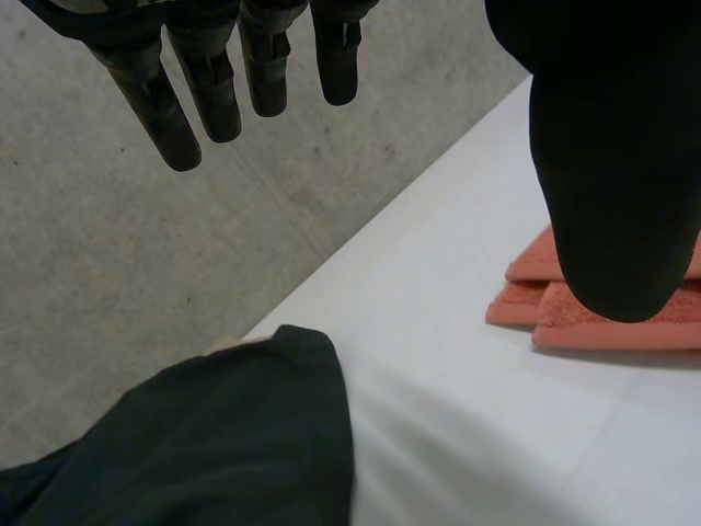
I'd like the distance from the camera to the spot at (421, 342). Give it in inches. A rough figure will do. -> 14
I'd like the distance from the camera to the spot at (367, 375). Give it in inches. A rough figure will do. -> 15
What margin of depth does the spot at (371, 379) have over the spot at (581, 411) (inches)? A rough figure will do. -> 5
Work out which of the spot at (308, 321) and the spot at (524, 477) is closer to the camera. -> spot at (524, 477)
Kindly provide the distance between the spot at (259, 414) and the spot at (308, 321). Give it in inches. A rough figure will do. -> 9
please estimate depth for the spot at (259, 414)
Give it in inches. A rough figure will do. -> 13
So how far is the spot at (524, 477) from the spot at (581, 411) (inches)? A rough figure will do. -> 2
